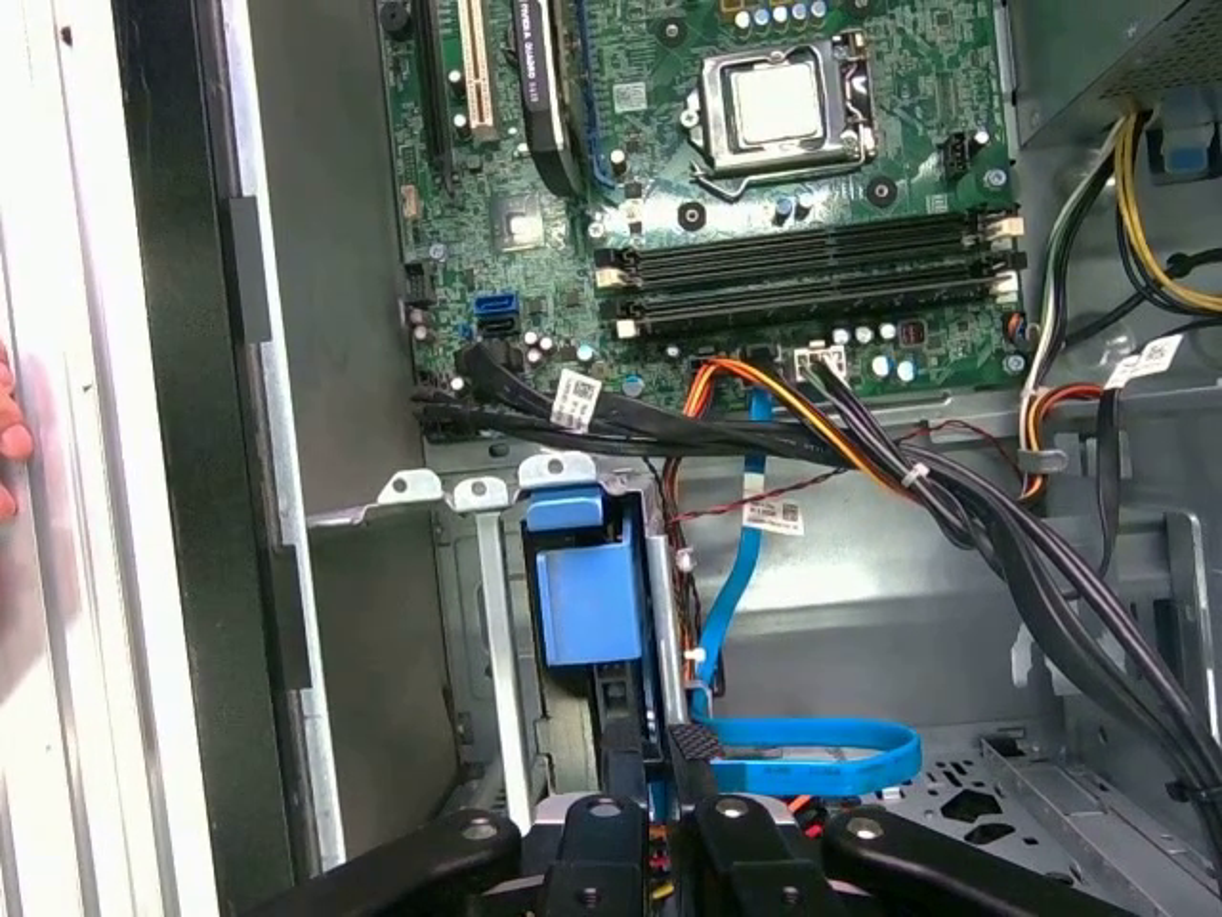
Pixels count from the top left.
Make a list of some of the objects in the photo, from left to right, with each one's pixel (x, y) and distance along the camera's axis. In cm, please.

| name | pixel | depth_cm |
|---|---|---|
| green motherboard | [625, 193] | 30.8 |
| CPU processor | [802, 109] | 29.7 |
| black cable bundle | [1060, 266] | 29.1 |
| black cable bundle | [1108, 413] | 23.1 |

